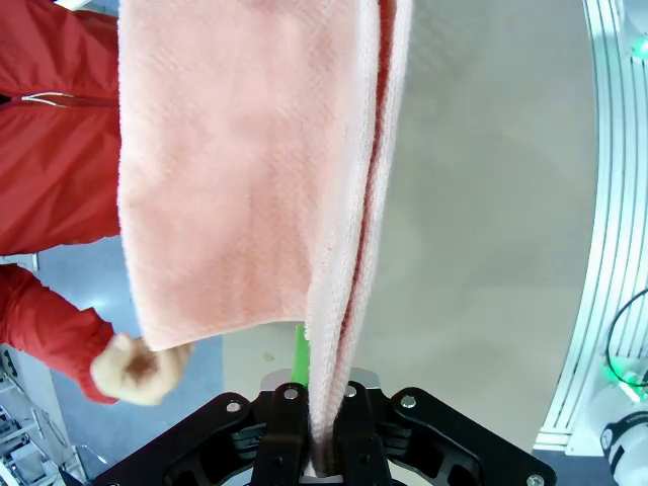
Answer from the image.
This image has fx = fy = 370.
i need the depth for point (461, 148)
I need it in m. I'd say 0.487 m.
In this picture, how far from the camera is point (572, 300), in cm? Its depth is about 45.2 cm.
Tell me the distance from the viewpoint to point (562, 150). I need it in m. Estimated at 0.433 m.
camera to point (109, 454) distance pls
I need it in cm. About 247.3 cm from the camera.
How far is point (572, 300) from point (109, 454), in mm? 3472 mm or so.
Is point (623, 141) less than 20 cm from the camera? No
